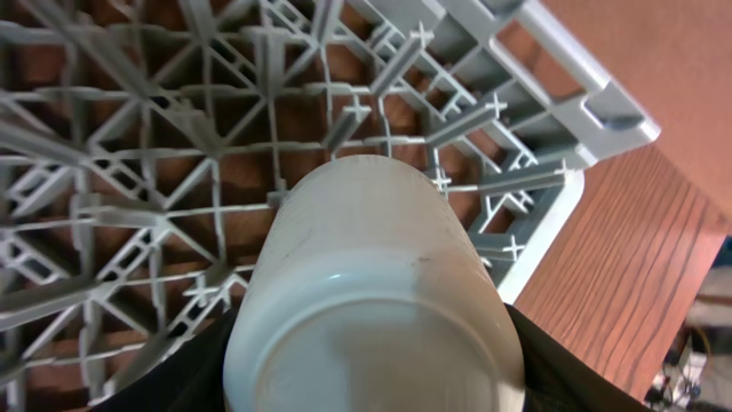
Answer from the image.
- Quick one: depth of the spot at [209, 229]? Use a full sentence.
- From the viewpoint of this photo, the spot at [209, 229] is 235 millimeters away.
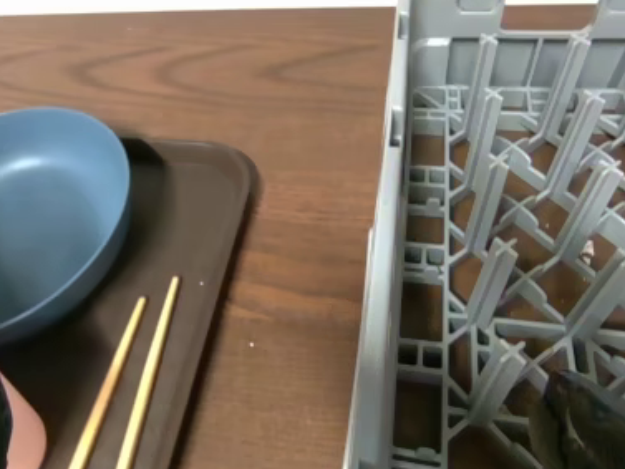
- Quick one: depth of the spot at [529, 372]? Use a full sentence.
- From the viewpoint of this photo, the spot at [529, 372] is 296 millimeters away.
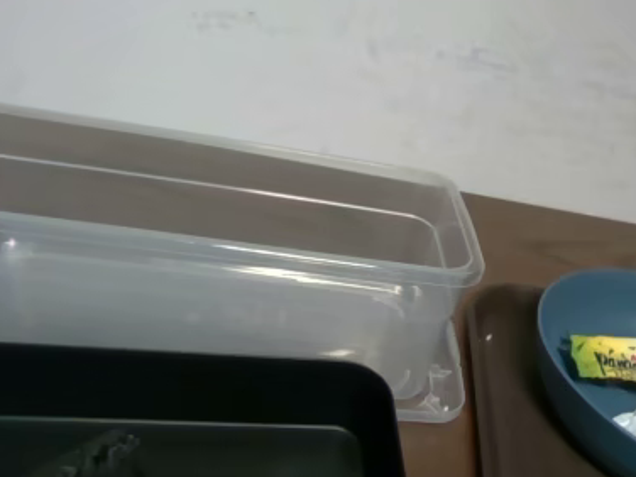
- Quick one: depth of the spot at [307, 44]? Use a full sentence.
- From the viewpoint of this photo, the spot at [307, 44] is 560 millimeters away.
